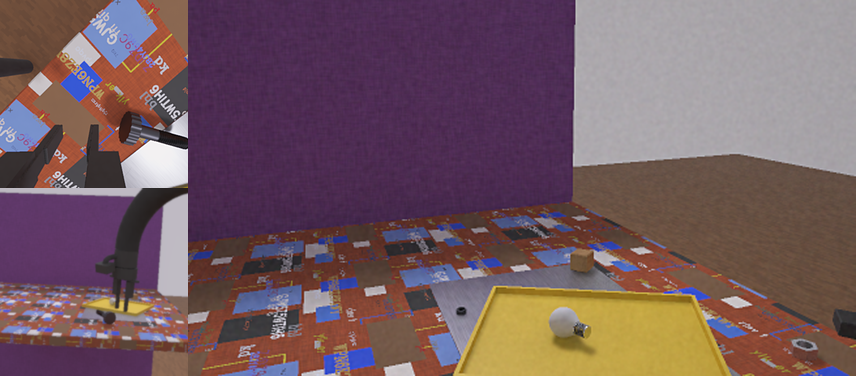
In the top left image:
In the wrist view, how should the gripper be shifted to sit in line with the bolt at (133, 131) in centimeters? Format: JSON Positive means right and down. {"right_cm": 5.5, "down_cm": 1.3}
How far ahead of your fingertips is the bolt at (133, 131), counting only the way the gripper faces in centimeters? Format: JSON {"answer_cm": 2.4}
